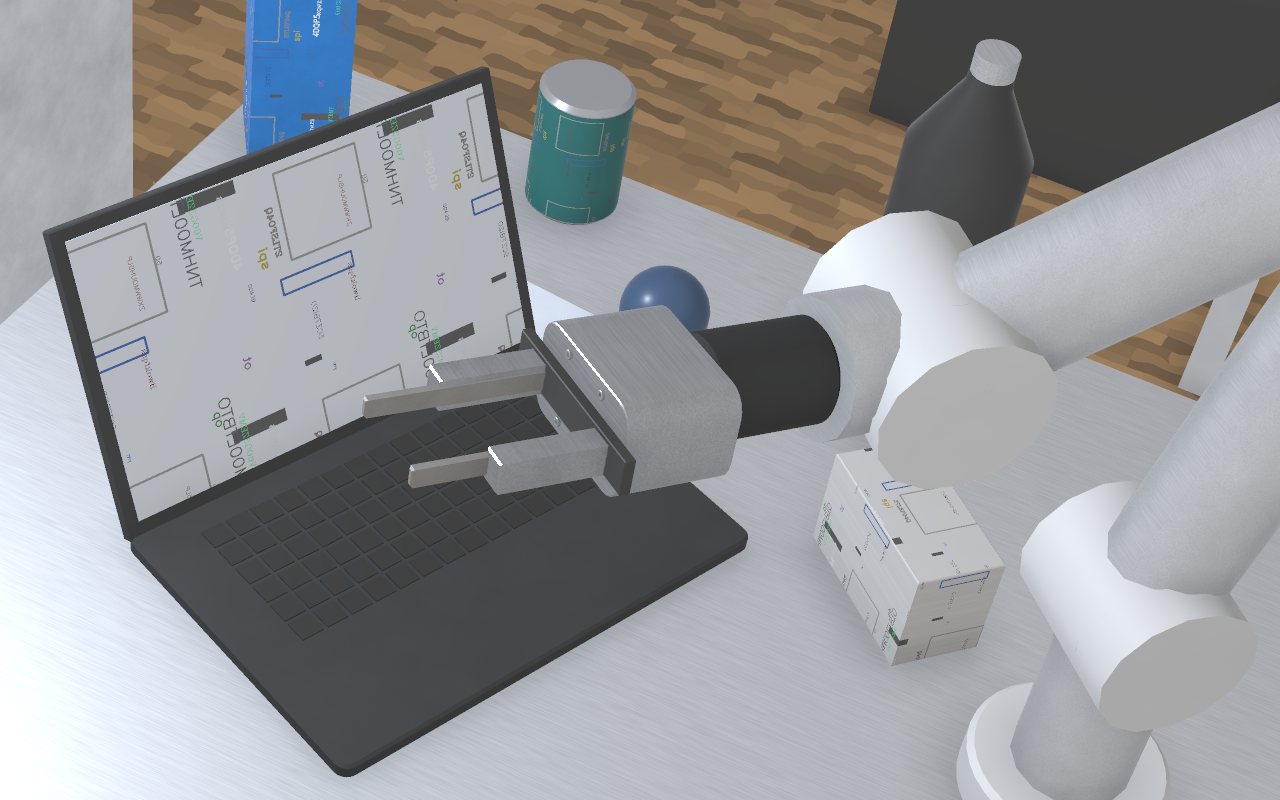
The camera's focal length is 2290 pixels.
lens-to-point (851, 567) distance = 1.52 m
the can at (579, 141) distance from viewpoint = 1.73 m
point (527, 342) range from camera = 1.11 m
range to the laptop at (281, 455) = 1.52 m
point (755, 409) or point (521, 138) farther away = Point (521, 138)
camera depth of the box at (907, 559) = 1.45 m
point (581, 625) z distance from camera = 1.46 m
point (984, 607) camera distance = 1.49 m
